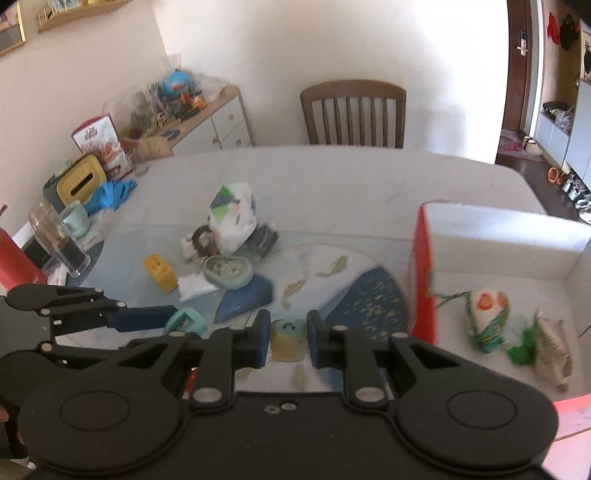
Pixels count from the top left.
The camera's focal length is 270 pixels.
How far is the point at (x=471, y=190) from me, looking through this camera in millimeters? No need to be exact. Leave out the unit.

430

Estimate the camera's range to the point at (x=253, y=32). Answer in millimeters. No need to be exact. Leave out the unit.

927

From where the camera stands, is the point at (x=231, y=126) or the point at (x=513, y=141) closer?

point at (x=231, y=126)

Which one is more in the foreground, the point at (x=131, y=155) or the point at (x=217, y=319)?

point at (x=217, y=319)

